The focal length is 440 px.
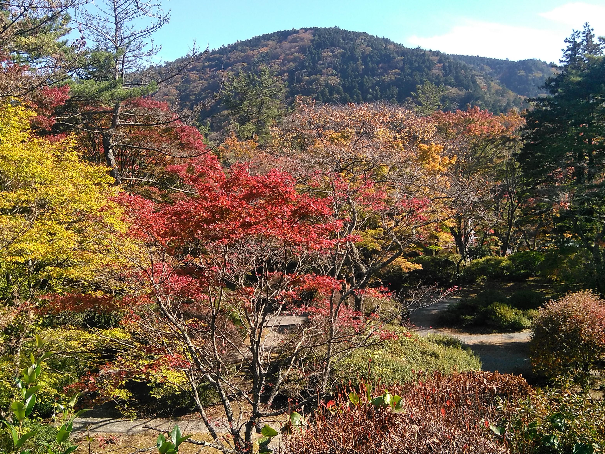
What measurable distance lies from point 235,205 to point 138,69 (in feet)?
41.0

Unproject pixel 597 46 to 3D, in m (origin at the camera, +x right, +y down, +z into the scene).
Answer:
(14.08, -8.62, 21.05)

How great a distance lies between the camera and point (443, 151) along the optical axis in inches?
869

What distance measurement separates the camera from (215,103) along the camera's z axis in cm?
4637

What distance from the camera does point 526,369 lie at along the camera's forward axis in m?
9.69

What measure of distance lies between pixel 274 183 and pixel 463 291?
618 inches

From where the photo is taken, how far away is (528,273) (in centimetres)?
1928

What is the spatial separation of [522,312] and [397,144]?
8.27 metres

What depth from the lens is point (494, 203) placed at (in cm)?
2003

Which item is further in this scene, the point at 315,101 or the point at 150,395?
the point at 315,101

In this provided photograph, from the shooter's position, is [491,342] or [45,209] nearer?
[45,209]

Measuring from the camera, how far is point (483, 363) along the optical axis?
1066 cm

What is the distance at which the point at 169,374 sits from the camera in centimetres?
783

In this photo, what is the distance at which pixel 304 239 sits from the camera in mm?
5516

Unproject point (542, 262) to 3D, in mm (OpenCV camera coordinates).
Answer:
(8353, 1228, 15320)

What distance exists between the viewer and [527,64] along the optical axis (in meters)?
69.4

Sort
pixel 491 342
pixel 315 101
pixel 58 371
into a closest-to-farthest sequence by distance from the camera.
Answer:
pixel 58 371 < pixel 491 342 < pixel 315 101

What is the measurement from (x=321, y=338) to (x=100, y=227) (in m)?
5.00

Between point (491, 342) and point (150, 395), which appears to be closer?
point (150, 395)

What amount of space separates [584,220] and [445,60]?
5210 cm

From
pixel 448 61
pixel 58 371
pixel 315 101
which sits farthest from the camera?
pixel 448 61

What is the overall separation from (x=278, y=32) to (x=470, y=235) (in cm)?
6800

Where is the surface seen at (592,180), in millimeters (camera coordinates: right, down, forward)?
(10908, -1766, 16580)
